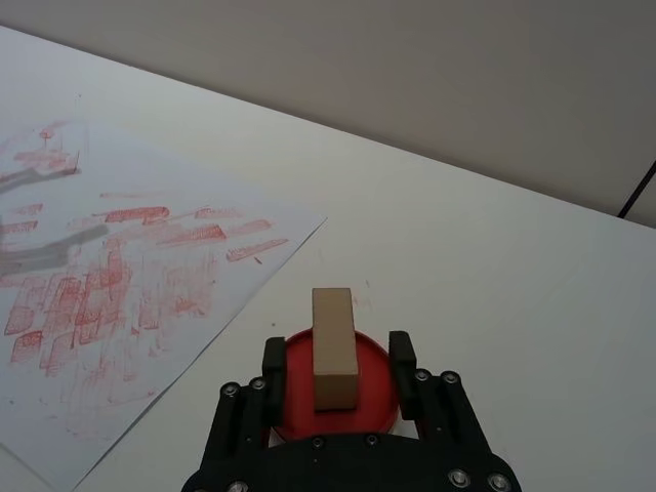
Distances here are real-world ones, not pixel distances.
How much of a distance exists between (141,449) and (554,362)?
21.3cm

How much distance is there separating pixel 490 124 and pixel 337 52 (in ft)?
0.504

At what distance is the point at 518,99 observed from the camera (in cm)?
32.6

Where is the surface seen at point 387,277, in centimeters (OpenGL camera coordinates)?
(3.7, -2.0, -26.0)

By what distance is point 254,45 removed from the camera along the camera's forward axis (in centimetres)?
40.8

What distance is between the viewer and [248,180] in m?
0.327

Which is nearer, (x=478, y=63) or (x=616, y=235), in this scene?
(x=616, y=235)

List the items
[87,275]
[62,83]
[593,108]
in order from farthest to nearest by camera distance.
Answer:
1. [62,83]
2. [593,108]
3. [87,275]

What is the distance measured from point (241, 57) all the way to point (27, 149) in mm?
218

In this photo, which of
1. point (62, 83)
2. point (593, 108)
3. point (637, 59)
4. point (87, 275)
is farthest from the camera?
point (62, 83)

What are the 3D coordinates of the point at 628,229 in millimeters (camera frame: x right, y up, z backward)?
(233, 13, -311)

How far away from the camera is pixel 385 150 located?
1.238ft

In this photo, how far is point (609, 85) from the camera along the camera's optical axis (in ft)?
0.968

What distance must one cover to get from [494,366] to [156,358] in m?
0.179

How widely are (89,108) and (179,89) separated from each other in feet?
0.311

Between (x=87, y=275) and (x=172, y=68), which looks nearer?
(x=87, y=275)

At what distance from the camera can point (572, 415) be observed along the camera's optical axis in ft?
0.653

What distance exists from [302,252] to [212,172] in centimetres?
11.9

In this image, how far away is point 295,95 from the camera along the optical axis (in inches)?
16.41

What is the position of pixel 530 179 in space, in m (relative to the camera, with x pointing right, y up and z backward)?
(0.178, 0.059, -0.355)

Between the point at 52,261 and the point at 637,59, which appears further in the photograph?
the point at 637,59

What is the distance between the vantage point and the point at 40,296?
0.755 feet

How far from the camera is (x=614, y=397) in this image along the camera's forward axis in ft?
0.684
